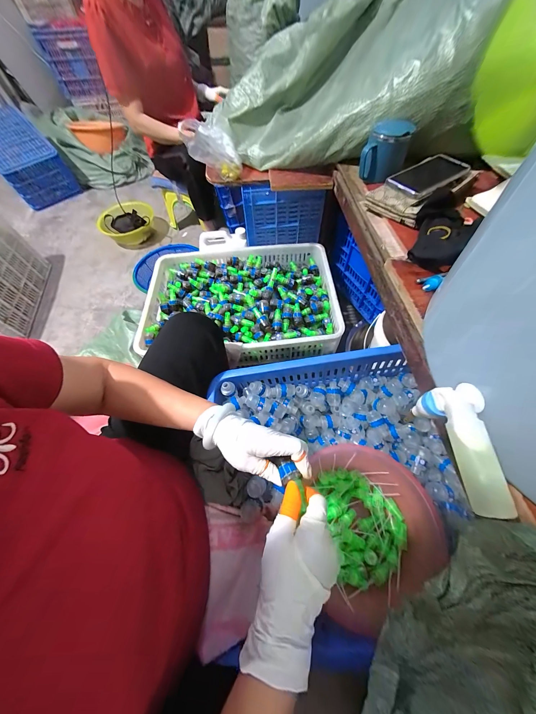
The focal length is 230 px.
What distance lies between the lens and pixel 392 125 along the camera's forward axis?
47.5cm

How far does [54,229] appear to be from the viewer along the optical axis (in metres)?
1.586

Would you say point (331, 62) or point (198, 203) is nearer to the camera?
point (331, 62)

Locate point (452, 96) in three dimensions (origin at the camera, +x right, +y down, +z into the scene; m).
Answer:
(0.359, -0.507, 0.453)

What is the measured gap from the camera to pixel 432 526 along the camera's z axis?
1.187ft

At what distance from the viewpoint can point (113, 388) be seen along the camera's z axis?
1.095 feet

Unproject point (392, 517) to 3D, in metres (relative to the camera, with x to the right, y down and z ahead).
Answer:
(0.223, 0.288, 0.416)

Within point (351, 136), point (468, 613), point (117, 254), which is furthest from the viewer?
point (117, 254)

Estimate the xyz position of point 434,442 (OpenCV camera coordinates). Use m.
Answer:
(0.348, 0.178, 0.484)

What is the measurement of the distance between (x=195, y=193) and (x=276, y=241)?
551 millimetres

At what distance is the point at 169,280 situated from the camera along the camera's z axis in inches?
34.89

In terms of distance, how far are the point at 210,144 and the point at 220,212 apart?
0.468 meters

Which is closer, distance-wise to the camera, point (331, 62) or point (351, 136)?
point (351, 136)

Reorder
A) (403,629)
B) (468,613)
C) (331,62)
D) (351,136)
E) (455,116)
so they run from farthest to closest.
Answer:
1. (331,62)
2. (351,136)
3. (455,116)
4. (403,629)
5. (468,613)

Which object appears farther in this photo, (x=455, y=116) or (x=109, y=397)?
(x=455, y=116)

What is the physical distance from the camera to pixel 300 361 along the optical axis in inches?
19.12

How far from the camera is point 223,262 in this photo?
0.862 meters

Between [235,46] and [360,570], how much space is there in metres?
2.523

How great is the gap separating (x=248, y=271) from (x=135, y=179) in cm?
176.0

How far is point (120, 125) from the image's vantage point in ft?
5.840

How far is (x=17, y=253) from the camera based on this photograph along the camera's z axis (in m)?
1.191

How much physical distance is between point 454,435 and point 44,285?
1.833 metres

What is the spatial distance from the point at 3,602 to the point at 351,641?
370 mm
